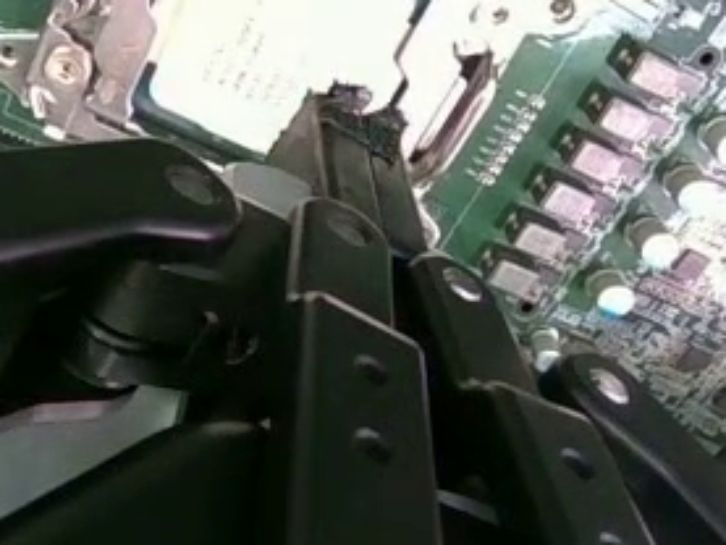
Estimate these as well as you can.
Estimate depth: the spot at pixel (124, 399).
11.0 centimetres
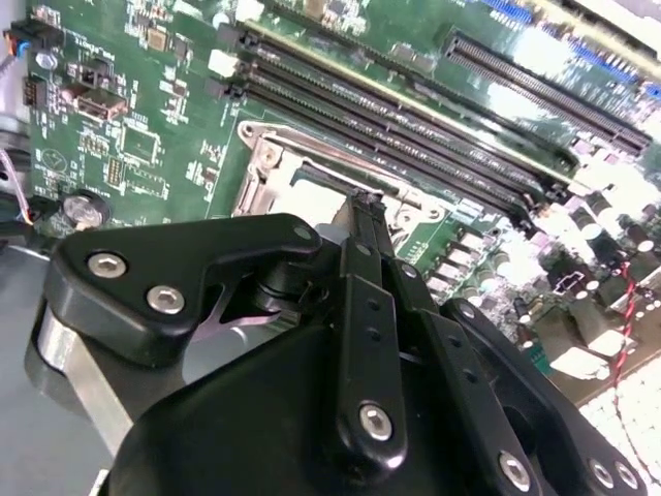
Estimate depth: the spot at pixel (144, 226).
8.4 centimetres
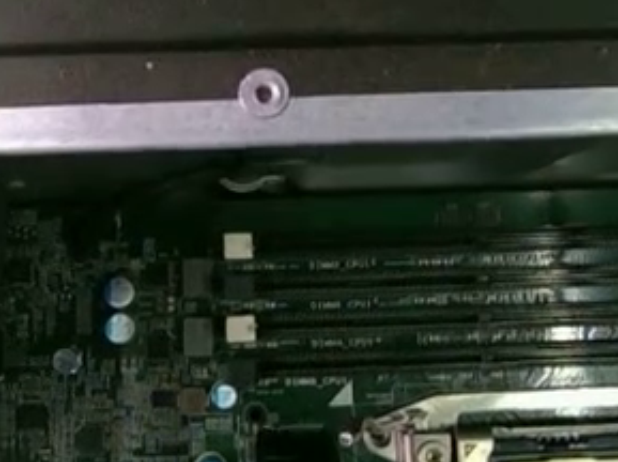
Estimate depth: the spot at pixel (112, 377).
22.6 centimetres
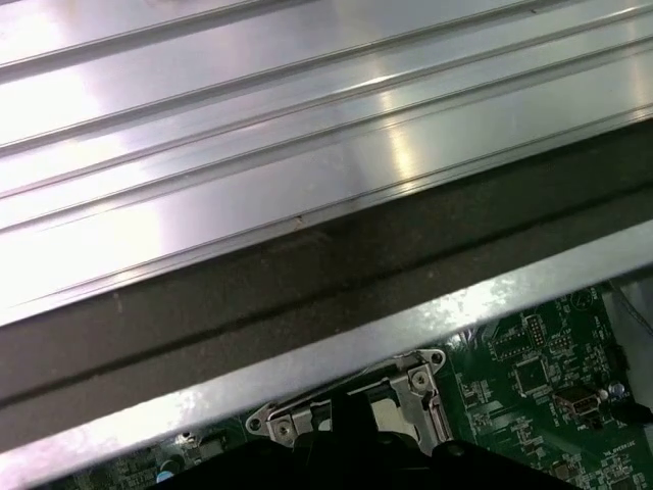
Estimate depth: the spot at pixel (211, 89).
21.7 centimetres
